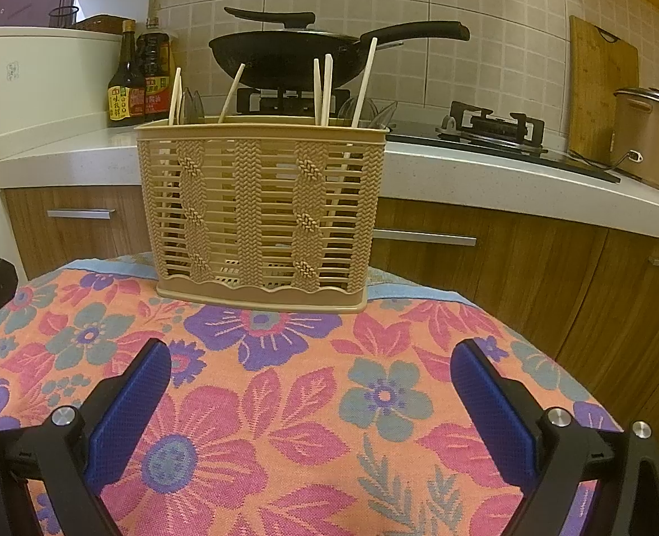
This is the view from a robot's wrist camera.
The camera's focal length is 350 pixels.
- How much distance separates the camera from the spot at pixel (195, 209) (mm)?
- The camera is 240 millimeters from the spot at pixel (195, 209).
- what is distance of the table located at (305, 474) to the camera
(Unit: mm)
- It's 155 millimeters away.
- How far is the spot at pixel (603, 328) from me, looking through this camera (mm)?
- Roughly 455 millimeters from the viewpoint.
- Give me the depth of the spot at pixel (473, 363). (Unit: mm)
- The depth is 92 millimeters.
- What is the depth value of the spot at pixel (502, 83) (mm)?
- It's roughly 784 millimeters from the lens.
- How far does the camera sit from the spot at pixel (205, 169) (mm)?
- I'd estimate 224 millimeters.
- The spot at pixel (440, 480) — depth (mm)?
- 153 millimeters or so.
